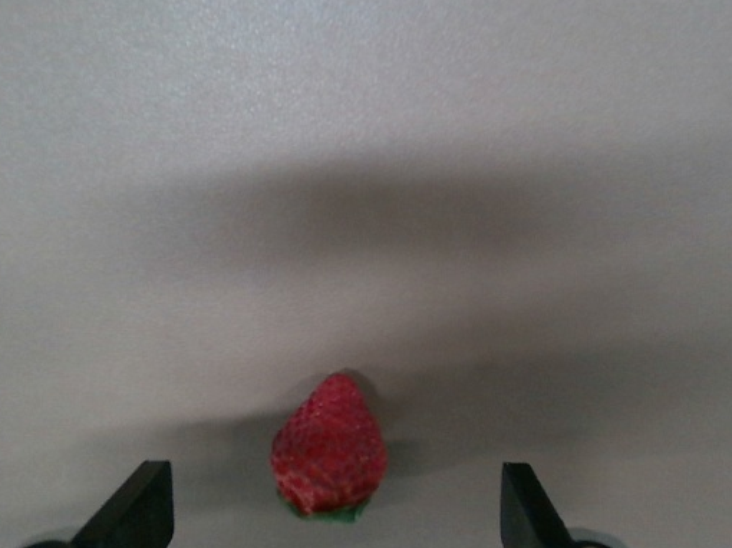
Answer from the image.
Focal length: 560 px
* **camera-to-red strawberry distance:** 14.8 centimetres
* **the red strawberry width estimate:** 3.1 centimetres
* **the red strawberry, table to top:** 2.5 centimetres
